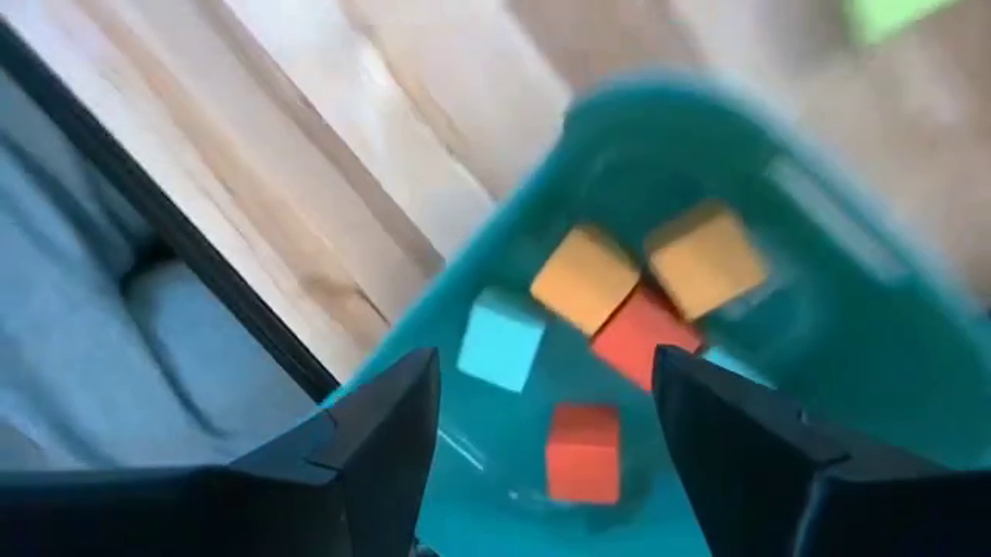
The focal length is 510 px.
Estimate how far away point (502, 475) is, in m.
0.252
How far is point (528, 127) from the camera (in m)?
0.196
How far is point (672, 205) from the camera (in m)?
0.192
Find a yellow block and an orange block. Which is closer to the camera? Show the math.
Yellow block: at (586, 279), depth ≈ 17.4 cm
Orange block: at (582, 443), depth ≈ 20.5 cm
Compare the depths: 17.4 < 20.5
Closer: yellow block
